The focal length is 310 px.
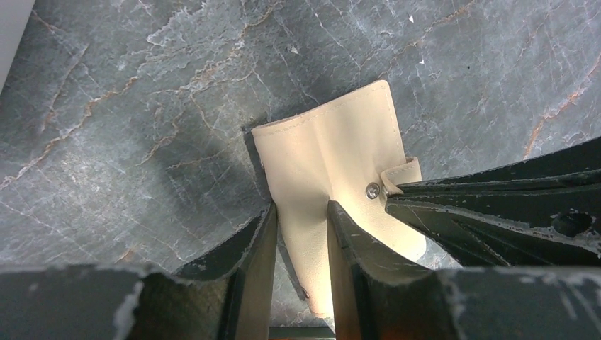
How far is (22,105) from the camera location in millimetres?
107

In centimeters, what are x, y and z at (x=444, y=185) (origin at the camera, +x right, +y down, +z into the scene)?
(6.0, 0.6, 13.2)

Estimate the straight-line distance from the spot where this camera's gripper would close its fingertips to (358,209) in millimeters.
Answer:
32

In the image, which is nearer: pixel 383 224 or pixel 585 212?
pixel 585 212

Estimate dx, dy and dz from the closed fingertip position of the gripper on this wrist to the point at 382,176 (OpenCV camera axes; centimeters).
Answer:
(4.2, -1.6, 1.0)

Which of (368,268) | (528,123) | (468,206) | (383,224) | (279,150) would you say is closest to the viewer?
(368,268)

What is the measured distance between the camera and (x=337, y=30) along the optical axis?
15.0 cm

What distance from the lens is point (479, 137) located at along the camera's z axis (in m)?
0.205

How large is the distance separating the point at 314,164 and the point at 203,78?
6.2cm

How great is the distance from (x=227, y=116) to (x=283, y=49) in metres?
0.041

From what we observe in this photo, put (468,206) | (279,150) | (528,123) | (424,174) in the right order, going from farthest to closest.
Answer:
(528,123), (424,174), (279,150), (468,206)

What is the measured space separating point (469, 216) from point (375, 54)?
0.095 metres

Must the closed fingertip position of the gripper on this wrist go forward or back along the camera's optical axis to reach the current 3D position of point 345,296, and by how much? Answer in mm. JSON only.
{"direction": "back", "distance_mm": 69}

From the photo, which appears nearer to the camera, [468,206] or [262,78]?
[468,206]

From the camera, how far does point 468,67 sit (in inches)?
7.48

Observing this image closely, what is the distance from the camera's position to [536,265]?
105mm

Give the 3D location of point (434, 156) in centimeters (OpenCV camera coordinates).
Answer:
(8.1, -0.9, 19.2)

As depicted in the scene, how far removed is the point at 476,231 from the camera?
11.9cm

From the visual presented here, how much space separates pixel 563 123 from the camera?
0.242 m

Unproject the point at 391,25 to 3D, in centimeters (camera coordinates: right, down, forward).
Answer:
(4.6, -7.7, 16.2)

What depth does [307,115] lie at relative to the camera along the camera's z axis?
143 mm

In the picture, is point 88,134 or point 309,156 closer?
point 88,134

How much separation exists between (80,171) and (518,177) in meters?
0.164

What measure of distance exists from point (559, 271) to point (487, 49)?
0.204 m

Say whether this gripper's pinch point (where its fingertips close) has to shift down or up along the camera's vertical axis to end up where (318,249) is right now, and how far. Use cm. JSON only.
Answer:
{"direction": "down", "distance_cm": 2.1}

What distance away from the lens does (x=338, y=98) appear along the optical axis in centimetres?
14.9

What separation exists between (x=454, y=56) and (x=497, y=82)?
0.044 metres
